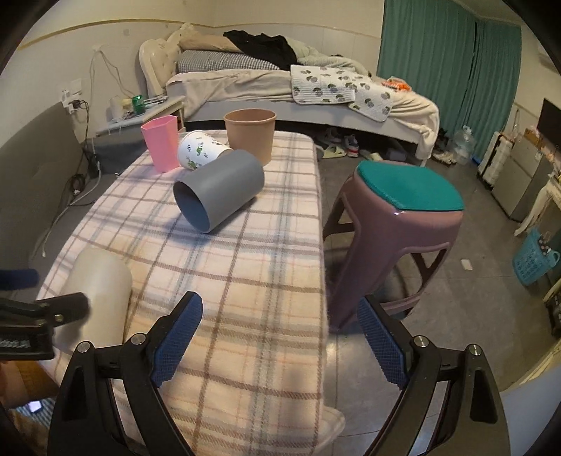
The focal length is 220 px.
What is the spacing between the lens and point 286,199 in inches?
11.84

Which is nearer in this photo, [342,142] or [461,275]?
[461,275]

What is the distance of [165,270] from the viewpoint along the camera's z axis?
21.2 cm

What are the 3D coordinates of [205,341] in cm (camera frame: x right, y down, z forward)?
(-6.5, 9.3, 16.5)

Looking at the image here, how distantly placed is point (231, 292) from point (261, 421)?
0.404ft

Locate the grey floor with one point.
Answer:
(473, 315)

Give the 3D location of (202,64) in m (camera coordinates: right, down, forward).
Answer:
(-0.567, -1.259, 1.143)

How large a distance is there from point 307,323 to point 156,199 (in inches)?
11.00

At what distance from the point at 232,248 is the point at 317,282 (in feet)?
0.33

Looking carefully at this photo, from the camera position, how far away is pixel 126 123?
0.78 meters

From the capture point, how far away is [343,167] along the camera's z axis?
1.38m

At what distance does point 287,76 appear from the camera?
1097 millimetres

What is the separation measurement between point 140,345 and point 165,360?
11 mm

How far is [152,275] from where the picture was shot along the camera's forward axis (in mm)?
206

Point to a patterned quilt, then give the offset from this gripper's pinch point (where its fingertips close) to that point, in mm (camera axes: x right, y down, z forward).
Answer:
(336, 87), offset (350, -957, 957)

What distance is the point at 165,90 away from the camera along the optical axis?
1.17 metres

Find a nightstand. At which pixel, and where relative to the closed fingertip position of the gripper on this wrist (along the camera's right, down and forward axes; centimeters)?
(140, 119), offset (-68.3, -60.5, 65.4)

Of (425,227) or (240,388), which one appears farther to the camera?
(425,227)

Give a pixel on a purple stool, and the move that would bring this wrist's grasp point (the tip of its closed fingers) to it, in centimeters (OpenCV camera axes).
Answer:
[396, 224], offset (22.9, -5.8, 25.5)

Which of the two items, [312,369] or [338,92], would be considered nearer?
[312,369]

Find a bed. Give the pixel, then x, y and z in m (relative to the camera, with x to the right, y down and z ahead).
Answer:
[280,84], at (0.004, -0.960, 1.127)

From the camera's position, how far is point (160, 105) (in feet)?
3.08
